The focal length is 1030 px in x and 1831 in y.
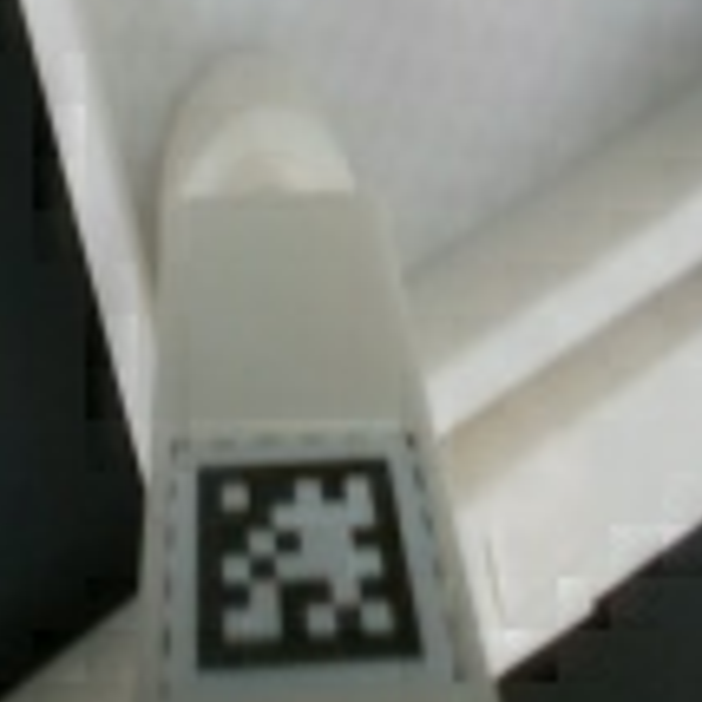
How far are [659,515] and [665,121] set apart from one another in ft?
0.142

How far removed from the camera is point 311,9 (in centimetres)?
18.5

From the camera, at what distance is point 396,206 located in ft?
0.644

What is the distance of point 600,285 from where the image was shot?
187mm

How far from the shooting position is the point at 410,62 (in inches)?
7.52

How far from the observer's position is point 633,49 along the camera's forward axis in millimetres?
200

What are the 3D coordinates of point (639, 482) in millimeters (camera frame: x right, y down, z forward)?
(50, 13, 188)

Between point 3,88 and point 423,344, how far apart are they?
0.265 feet

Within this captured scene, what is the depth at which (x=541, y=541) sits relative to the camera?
0.187 meters

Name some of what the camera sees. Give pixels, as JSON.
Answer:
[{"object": "tagged leg", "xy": [311, 403]}]

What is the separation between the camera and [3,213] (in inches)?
7.17

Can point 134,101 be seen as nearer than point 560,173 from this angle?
Yes

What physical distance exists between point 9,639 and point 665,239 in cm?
12.9

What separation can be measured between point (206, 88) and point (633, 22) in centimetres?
8.0

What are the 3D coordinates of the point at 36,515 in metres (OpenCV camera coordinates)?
(-0.060, 0.018, 0.195)

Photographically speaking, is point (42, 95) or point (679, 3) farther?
point (679, 3)

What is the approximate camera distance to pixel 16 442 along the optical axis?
19.1 cm
